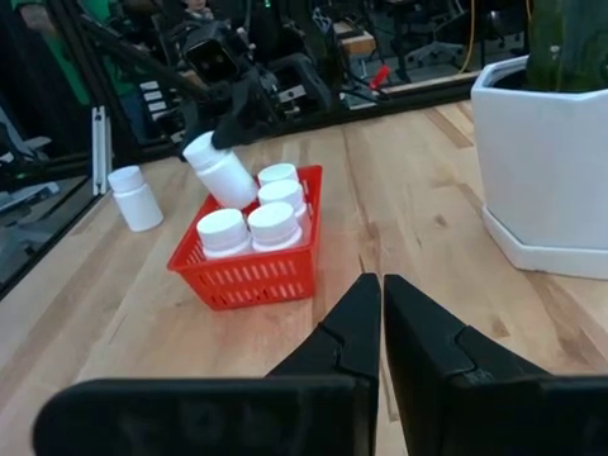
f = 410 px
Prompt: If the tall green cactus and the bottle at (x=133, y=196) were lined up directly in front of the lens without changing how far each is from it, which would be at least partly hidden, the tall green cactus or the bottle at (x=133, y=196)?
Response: The bottle.

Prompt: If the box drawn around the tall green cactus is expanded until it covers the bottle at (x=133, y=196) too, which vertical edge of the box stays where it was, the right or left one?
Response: Right.

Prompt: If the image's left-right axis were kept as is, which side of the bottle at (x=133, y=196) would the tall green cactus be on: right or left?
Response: Right.

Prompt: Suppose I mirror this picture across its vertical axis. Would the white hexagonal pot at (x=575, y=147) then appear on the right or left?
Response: Left.

